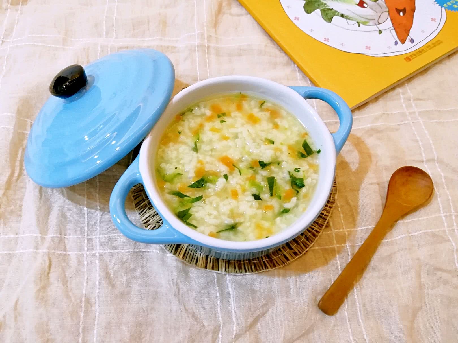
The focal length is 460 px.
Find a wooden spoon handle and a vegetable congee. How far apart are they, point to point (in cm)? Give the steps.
Wooden spoon handle: pixel (354, 267), depth ≈ 32.6 cm
Vegetable congee: pixel (237, 167), depth ≈ 33.3 cm
Gap across the image ≈ 10.9 cm
Depth gap = 33.3 - 32.6 = 0.7 cm
Distance = √(gap across the image² + depth gap²) = √(10.9² + 0.7²) = 10.9 cm
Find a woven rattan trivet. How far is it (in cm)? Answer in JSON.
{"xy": [237, 266], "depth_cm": 32.8}
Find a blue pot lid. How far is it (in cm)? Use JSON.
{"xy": [97, 116], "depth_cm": 31.3}
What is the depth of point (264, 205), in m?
0.320
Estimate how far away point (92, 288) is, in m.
0.323
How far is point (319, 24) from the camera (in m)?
0.446
